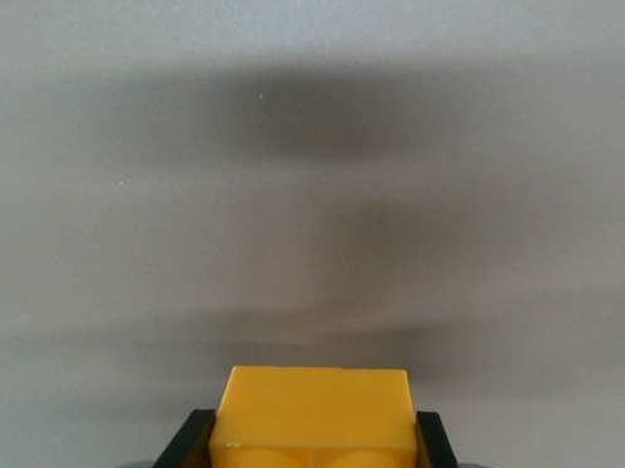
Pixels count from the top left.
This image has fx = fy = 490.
point column 340, row 283-the block seen at column 315, row 426 closer to camera = block seen at column 315, row 426
farther from camera (point column 497, row 14 vs point column 159, row 260) = point column 159, row 260
point column 63, row 160 range from camera (centimeters) = 17.5
point-to-point distance point column 63, row 160–the block seen at column 315, row 426 (centimeters) = 12.5
point column 231, row 137 z-depth (centimeters) = 16.9
point column 485, row 265 camera distance (centimeters) = 18.4
point column 117, row 452 distance from viewpoint (centimeters) = 23.0
